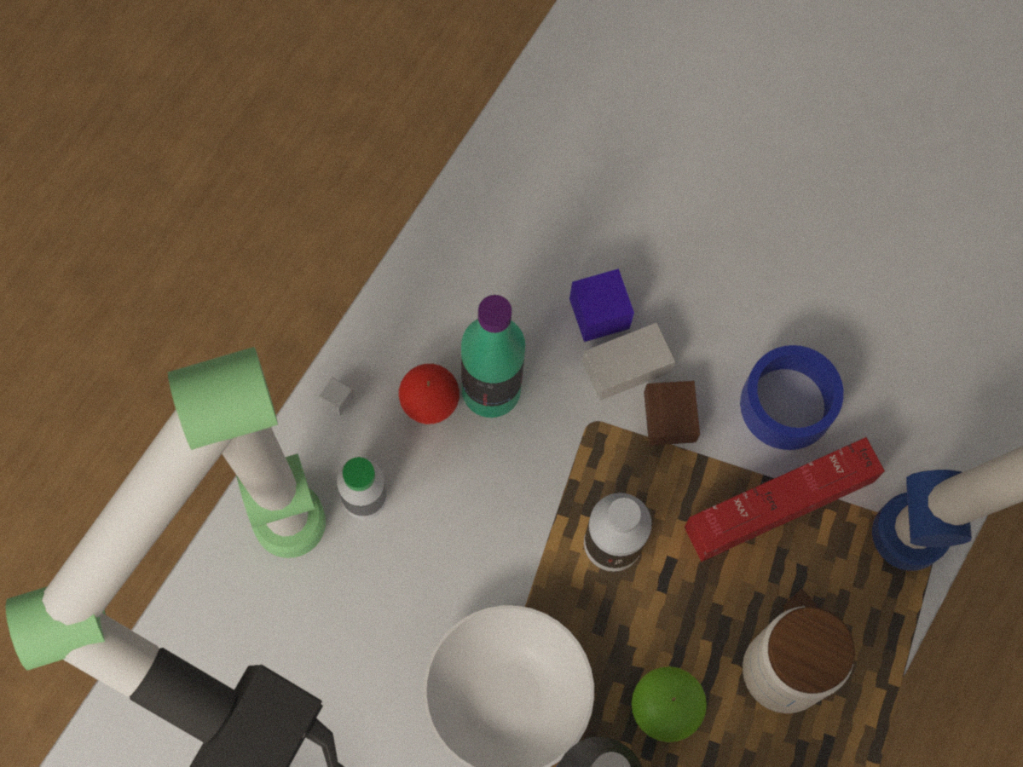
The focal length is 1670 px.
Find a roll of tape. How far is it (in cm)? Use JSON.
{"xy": [806, 366], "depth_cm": 167.9}
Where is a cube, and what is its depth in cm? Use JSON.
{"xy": [601, 305], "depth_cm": 166.4}
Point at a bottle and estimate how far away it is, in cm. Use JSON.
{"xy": [361, 488], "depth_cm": 155.4}
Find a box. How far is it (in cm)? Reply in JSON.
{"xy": [783, 498], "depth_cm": 161.1}
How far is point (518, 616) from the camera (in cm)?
157.9
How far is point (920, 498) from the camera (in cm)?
152.9
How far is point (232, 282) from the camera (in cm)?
259.9
